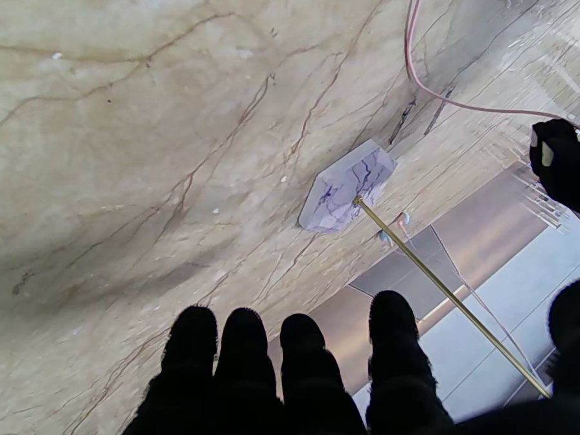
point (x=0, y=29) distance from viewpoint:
10.1 centimeters
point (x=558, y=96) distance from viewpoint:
52.1 centimeters
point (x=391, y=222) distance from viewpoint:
46.7 centimeters
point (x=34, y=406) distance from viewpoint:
25.6 centimeters
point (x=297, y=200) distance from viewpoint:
26.8 centimeters
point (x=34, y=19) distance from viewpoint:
10.4 centimeters
